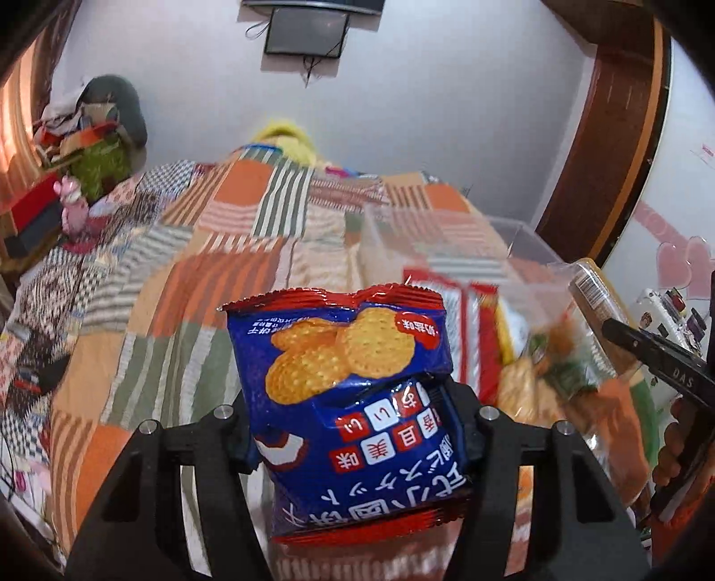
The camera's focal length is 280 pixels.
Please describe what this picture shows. Black grippers hold packaged goods above a bed with a patchwork-patterned cover, on which a transparent bin containing several packets has been placed.
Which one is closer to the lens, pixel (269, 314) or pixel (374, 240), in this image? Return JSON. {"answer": "pixel (269, 314)"}
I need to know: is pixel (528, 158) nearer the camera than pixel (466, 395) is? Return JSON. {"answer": false}
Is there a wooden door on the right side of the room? Yes, there is a brown wooden door on the right side of the room.
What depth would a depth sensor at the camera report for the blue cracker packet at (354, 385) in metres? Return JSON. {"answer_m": 0.068}
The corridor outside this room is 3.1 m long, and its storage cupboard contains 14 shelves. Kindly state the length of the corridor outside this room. 3.1 m
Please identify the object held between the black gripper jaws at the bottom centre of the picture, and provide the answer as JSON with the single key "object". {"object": "blue packet of crackers"}
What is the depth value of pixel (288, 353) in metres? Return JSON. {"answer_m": 0.075}
